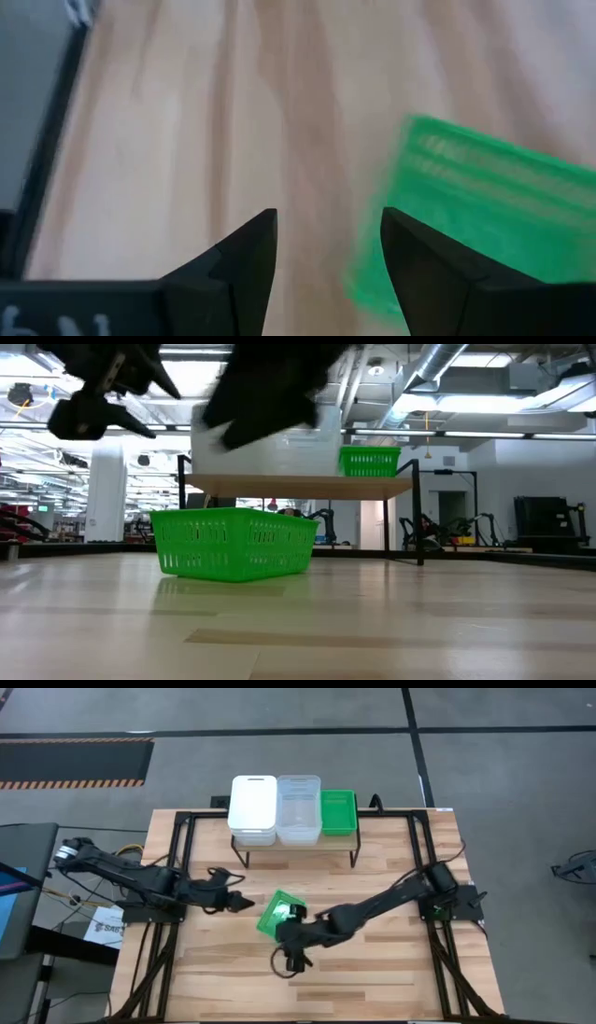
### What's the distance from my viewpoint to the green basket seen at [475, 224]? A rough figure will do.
224 mm

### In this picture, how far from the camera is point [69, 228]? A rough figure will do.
240 mm

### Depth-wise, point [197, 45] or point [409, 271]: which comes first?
point [409, 271]

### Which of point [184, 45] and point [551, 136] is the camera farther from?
point [184, 45]

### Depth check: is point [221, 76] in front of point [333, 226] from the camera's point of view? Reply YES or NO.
NO

